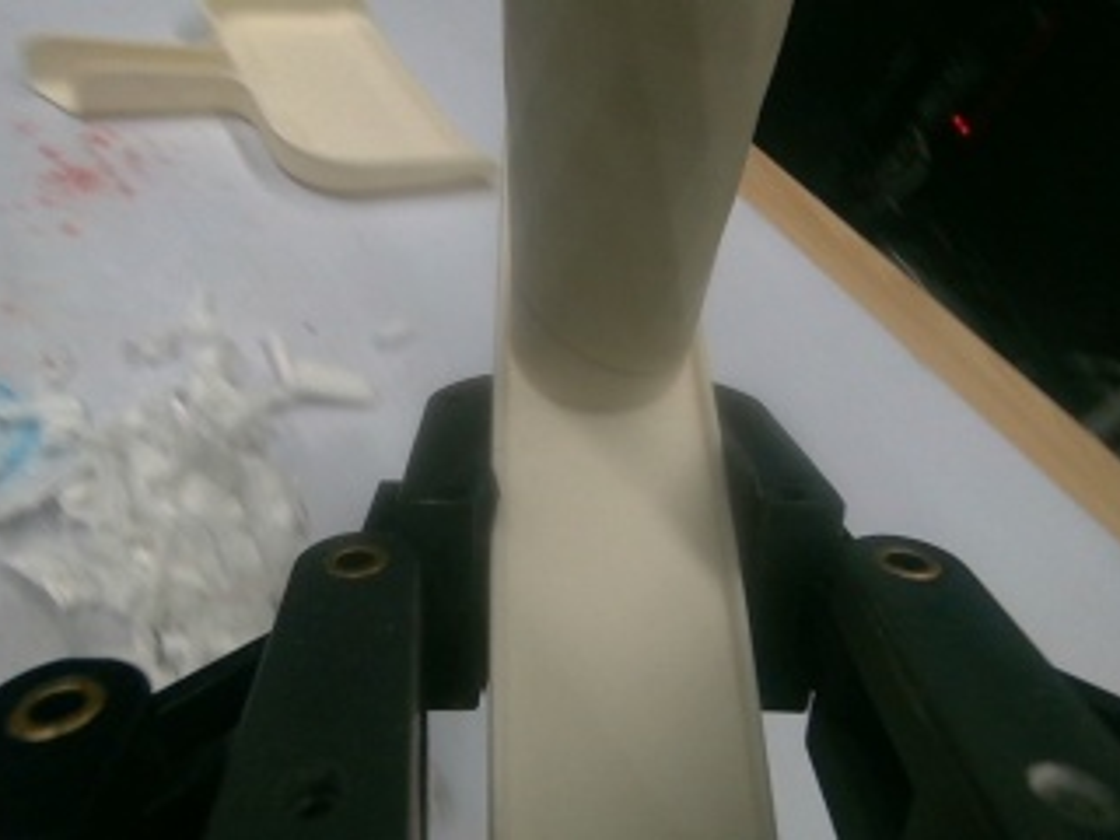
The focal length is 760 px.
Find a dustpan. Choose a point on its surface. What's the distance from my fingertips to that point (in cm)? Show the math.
Where the fingertips would meet: pixel (587, 464), depth ~ 11.2 cm
Dustpan: pixel (299, 68), depth ~ 39.8 cm
Ahead = object depth - fingertip depth = 39.8 - 11.2 = 28.6 cm
Right of the fingertips ~ -12.9 cm
Down from the fingertips ~ -19.1 cm
Total distance = sqrt(ahead**2 + right**2 + down**2) = sqrt(28.6**2 + (-12.9)**2 + (-19.1)**2) = 36.7 cm
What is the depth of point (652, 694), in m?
0.074
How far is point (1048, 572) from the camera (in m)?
0.305
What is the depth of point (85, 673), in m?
0.061
